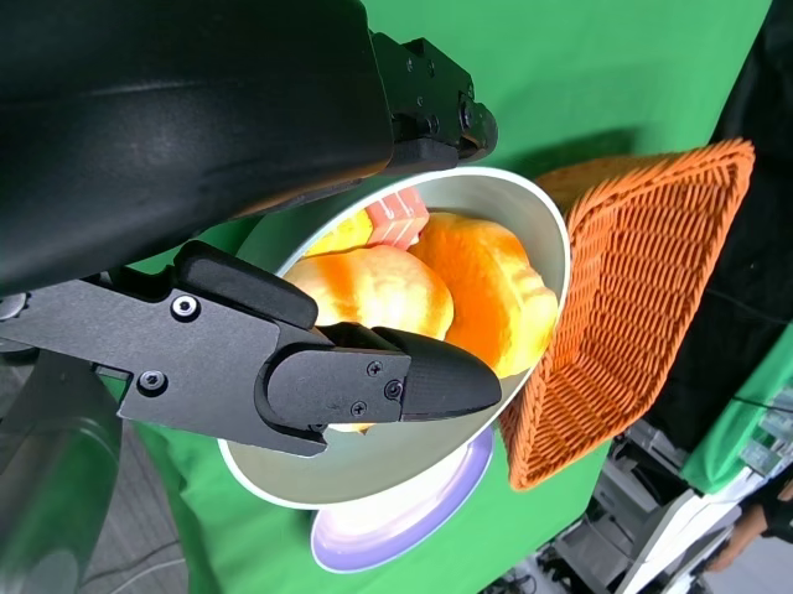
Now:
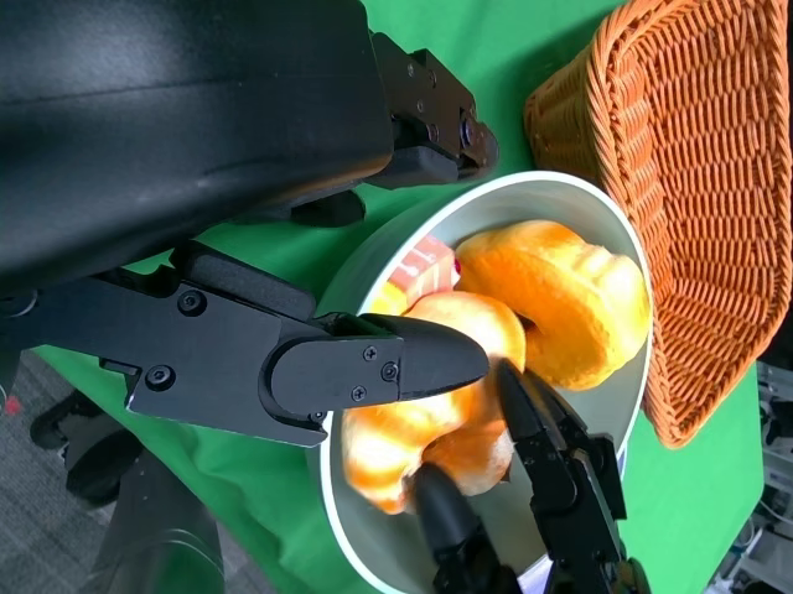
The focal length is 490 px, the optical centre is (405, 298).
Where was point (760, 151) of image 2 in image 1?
[679, 291]
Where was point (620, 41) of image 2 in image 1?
[595, 209]
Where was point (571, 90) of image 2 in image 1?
hidden
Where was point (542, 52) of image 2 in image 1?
[545, 153]
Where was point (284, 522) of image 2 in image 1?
[194, 470]
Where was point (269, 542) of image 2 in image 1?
[175, 477]
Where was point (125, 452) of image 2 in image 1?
hidden
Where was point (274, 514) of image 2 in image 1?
[187, 461]
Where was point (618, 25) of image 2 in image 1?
[599, 196]
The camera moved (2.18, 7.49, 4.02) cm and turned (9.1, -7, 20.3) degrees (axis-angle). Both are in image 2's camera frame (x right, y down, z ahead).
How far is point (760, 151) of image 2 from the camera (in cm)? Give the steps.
In image 1: (679, 291)
Lens distortion: small
Without the rotation = (679, 291) rotated by (-9.1, 7, -20.3) degrees = (753, 257)
Disparity in y = 257 - 151 = 106 px
Pixels from centre = 257 - 298 = -41 px
Depth = (focal length × move down - pixels from centre × move ahead) / disparity = (490 × 7.49 - (-41) × 4.02) / 106 = (3670.1 - (-164.82)) / 106 = 3834.92 / 106 = 36.2 cm
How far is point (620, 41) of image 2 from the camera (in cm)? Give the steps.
In image 1: (595, 209)
Lens distortion: small
Without the rotation = (595, 209) rotated by (-9.1, 7, -20.3) degrees = (629, 212)
Disparity in y = 212 - 41 = 171 px
Pixels from centre = 212 - 298 = -86 px
Depth = (focal length × move down - pixels from centre × move ahead) / disparity = (490 × 7.49 - (-86) × 4.02) / 171 = (3670.1 - (-345.72)) / 171 = 4015.82 / 171 = 23.5 cm
